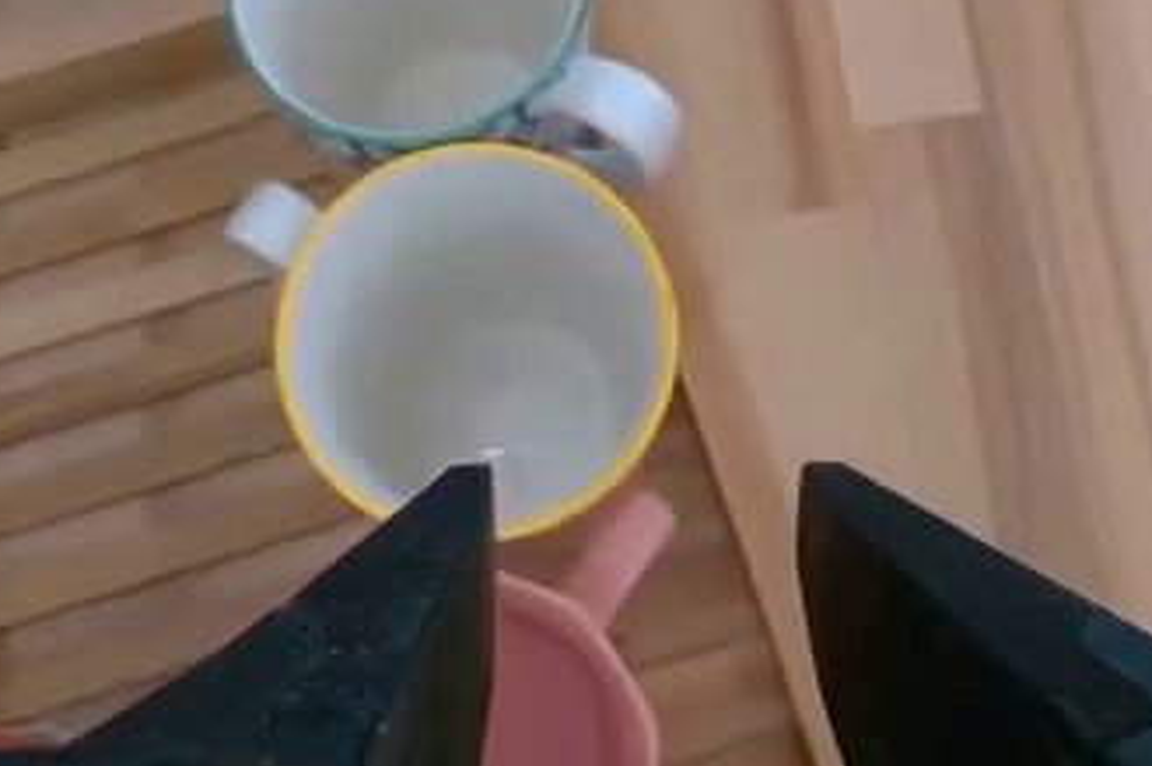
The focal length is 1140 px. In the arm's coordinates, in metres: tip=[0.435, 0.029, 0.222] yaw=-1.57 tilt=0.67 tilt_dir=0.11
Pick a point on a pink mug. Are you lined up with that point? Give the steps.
Pink mug: at (561, 760)
Going straight down, the gripper lands at: (658, 612)
Gap right in the image ≈ -0.027 m
Gap up in the image ≈ -0.039 m
Image right, in the arm's axes = (cos(yaw), sin(yaw)) = (cos(-1.57), sin(-1.57)) = (0.001, -1.000)
Image up, in the arm's axes = (-sin(yaw), cos(yaw)) = (1.000, 0.001)
Move = gap right * image right + gap up * image up = -0.027 * (0.001, -1.000) + (-0.039) * (1.000, 0.001) = (-0.039, 0.027) m
Goal = tip + move = (0.435, 0.029) + (-0.039, 0.027) = (0.396, 0.056) m
Length of the move = sqrt((-0.039)^2 + 0.027^2) = 0.047 m
Lined up (within 0.02 m)? 0.047 >= 0.02, so no
